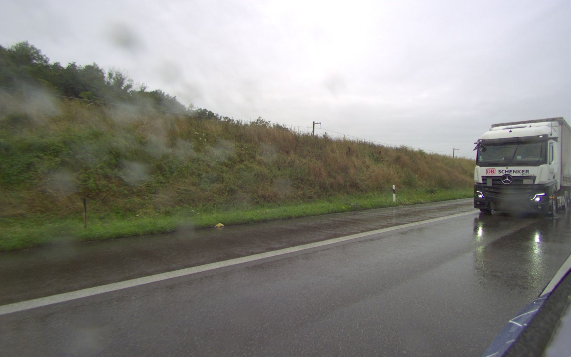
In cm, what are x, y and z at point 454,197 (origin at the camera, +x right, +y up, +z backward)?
(1234, -155, -2105)

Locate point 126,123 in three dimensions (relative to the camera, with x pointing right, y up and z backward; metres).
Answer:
(-7.94, 2.51, -15.07)

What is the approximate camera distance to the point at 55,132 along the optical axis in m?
11.5

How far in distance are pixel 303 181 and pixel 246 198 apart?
4.65 meters

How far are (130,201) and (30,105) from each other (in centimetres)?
687

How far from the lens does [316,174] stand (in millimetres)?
18019

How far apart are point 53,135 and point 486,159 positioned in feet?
56.7

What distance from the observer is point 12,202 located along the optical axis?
879 centimetres

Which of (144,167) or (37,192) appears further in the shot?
(144,167)

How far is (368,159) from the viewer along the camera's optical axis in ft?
80.6

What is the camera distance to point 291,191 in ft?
53.2

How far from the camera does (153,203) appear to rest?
36.7 ft

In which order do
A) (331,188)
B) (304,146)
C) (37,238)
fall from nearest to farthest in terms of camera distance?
(37,238), (331,188), (304,146)

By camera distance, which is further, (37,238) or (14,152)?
(14,152)

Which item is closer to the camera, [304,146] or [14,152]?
[14,152]

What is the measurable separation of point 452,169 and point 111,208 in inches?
1296

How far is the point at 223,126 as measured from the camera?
61.9 feet

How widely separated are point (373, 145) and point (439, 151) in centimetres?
1609

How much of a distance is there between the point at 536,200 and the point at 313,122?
125ft

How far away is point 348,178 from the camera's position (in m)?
19.3

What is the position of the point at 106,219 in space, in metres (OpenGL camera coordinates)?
(-5.64, -1.38, -9.51)

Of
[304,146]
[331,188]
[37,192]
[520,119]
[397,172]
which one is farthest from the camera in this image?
[397,172]

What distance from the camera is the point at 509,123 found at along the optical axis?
14.0 m
